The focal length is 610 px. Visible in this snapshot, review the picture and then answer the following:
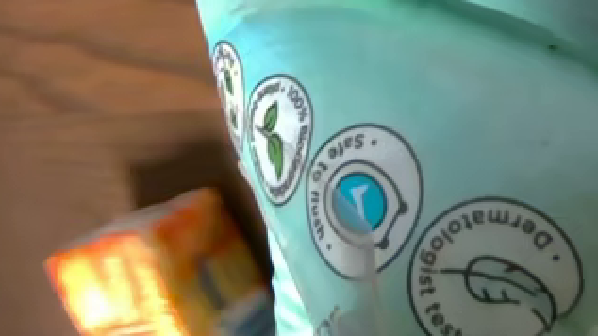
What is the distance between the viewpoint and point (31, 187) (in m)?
0.236

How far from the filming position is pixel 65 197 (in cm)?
22.0

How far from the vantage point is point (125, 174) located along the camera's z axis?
184 mm

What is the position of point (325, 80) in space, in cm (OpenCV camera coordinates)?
(0.4, -1.1, 8.0)

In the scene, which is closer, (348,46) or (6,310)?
(348,46)

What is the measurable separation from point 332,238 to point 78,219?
16.3 centimetres

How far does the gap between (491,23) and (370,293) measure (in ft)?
0.127

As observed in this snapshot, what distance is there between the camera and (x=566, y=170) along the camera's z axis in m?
0.066

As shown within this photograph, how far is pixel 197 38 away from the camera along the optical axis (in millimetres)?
135

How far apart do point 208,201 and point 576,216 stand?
0.320 feet

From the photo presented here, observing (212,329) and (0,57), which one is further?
(0,57)

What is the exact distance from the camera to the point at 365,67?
0.078 metres

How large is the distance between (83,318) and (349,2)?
11.7 centimetres

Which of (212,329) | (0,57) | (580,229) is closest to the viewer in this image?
(580,229)

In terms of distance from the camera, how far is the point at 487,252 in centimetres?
6.7

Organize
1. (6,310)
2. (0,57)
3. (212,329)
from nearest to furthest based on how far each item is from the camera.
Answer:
(212,329) < (0,57) < (6,310)

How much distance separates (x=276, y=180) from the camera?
8.2 centimetres

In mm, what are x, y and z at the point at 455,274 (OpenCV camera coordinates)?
(18, 12, 68)

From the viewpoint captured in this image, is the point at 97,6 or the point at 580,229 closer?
the point at 580,229

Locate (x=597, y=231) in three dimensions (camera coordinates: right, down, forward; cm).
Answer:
(3.4, 0.7, 6.5)

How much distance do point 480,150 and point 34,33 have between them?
153 mm

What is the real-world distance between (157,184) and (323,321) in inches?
4.21

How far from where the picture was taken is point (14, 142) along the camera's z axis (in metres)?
0.228
